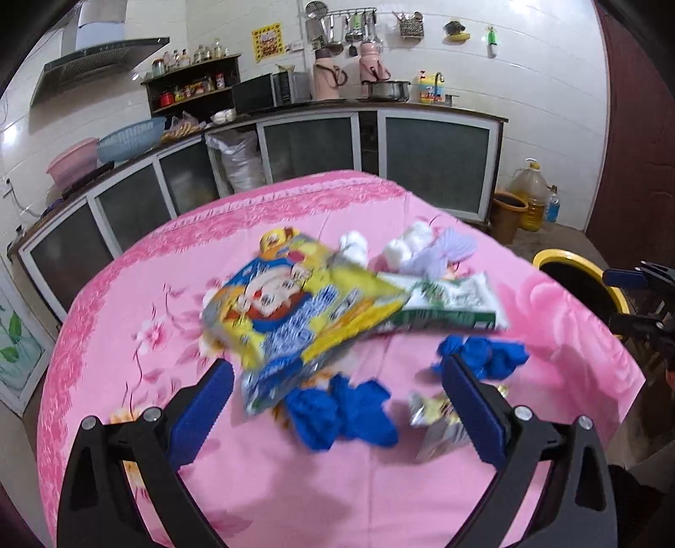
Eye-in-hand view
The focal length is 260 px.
From where this photo was taken, how far away is point [337, 108]? Reply in plain English. -> It's 110.2 centimeters away.
From where this photo was taken, how far away is point [228, 222]? Reply in plain English. -> It's 49.9 centimeters away.
From where this photo was taken, how far away is point [336, 435]? Reply in plain English. -> It's 18.2 centimeters away.
From where this photo was taken, how far away is point [131, 344]? Reply in plain English. -> It's 26.0 centimeters away.
From where this photo was taken, how far away is point [257, 74]? Reply in plain English. -> It's 144.7 centimeters away.
From where this photo was taken, how far away is point [495, 262]? Reply in plain English. -> It's 34.7 centimeters away.
Camera-to-point [232, 318] range? Reply in plain English. -> Looks like 25.5 centimeters.
